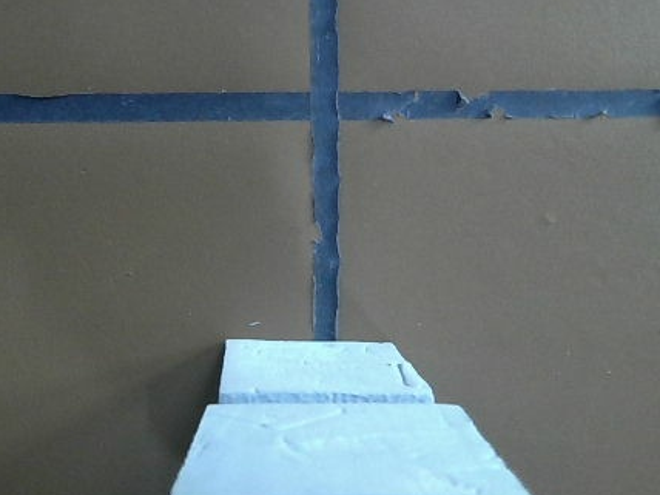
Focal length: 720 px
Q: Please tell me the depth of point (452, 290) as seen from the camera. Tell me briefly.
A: Around 26.1 centimetres.
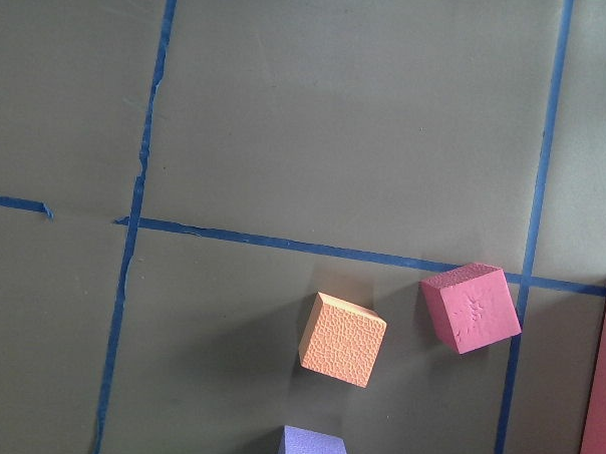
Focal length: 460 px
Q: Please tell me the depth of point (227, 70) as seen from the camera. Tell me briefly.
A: Around 45.9 centimetres.
